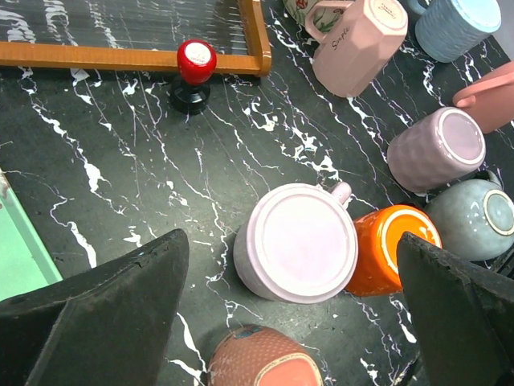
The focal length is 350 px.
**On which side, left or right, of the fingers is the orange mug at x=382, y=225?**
right

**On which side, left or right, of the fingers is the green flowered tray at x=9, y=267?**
left

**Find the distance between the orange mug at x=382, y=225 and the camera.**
32.3 cm

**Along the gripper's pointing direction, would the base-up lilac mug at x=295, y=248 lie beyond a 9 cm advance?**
no

